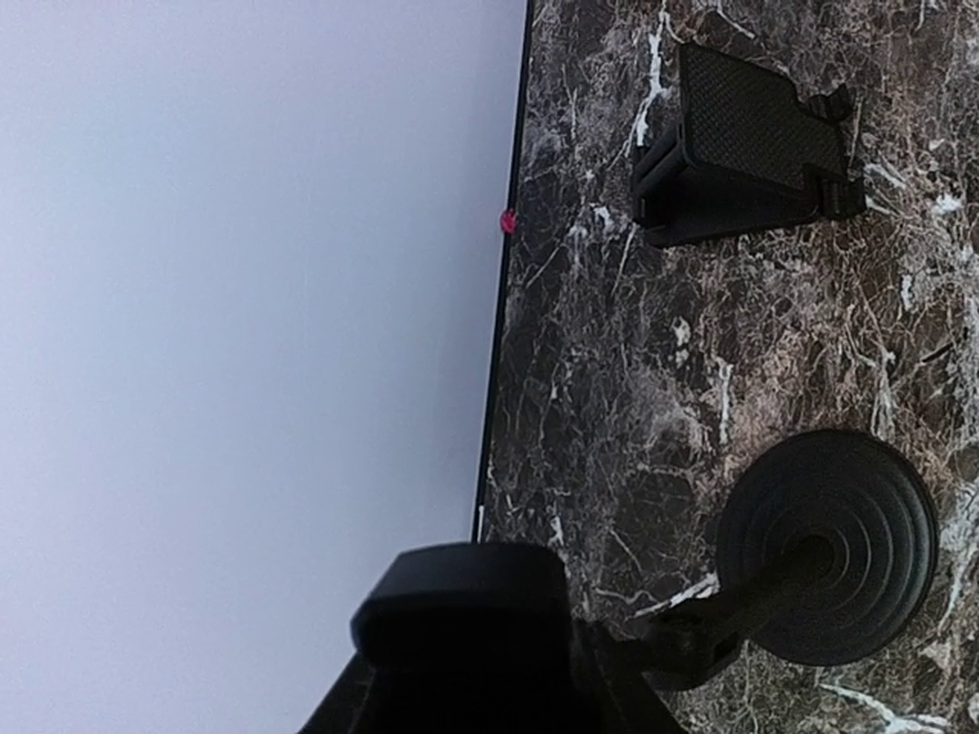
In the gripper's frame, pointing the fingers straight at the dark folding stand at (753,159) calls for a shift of 11.7 cm right and 9.1 cm up.
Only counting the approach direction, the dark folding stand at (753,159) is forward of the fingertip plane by 15.2 cm.
